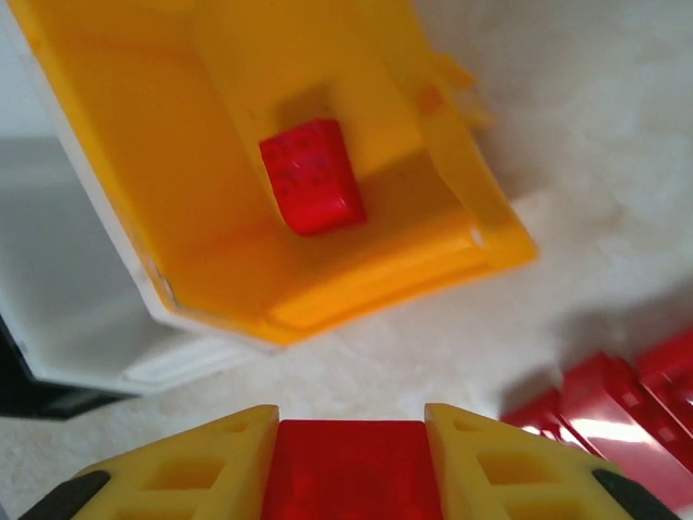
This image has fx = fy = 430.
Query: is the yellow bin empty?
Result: no, there's a red block inside it.
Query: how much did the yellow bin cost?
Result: i can't tell what the bin cost from a photo.
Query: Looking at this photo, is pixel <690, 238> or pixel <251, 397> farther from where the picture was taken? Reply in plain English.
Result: Pixel <251, 397> is more distant.
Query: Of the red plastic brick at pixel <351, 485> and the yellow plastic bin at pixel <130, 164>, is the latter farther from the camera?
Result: Yes.
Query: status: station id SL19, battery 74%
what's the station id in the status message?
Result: the station id is SL19.
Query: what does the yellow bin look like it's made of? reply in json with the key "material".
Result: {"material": "plastic"}
